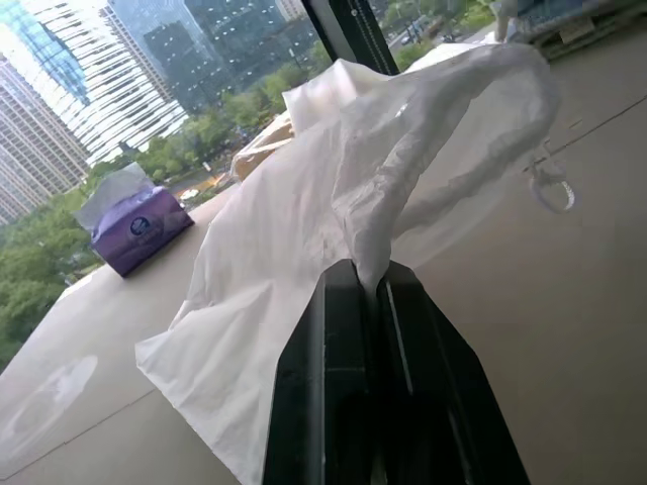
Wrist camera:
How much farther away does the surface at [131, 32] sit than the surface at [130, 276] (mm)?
Roughly 308 mm farther from the camera.
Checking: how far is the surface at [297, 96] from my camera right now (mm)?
I'd say 440 mm.
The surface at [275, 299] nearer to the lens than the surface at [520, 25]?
yes
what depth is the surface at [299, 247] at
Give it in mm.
It's 150 mm away.
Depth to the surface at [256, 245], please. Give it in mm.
I'd say 172 mm.
